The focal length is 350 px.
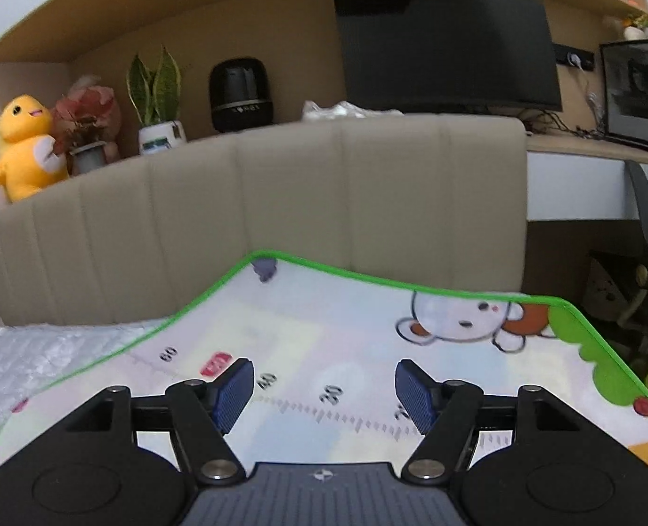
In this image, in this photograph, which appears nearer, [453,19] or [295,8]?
[453,19]

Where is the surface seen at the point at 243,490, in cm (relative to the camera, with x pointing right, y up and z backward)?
(-1.4, -3.8, -4.9)

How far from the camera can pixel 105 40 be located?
36.46 inches

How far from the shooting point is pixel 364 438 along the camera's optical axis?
364 mm

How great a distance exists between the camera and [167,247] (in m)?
0.643

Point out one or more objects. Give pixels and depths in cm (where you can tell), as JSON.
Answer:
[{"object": "black speaker", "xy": [241, 93], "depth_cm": 96.7}, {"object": "beige padded headboard", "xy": [248, 218], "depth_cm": 62.2}, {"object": "yellow plush toy", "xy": [24, 147]}, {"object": "mat", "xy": [366, 340], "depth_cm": 53.1}]

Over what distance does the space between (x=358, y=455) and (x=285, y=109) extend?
103.0 centimetres

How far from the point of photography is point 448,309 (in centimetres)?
55.9

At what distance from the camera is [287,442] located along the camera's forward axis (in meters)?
0.370

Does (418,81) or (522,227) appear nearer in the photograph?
(522,227)

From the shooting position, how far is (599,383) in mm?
355

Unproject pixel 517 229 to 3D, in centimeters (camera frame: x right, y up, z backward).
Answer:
(37.2, 6.9, -60.2)

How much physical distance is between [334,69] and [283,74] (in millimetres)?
164

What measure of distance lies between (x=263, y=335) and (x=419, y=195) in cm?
36.0

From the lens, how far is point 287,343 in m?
0.546

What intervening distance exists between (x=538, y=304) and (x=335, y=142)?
441mm

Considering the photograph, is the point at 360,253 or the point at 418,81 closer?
the point at 360,253

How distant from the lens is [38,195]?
2.102 ft
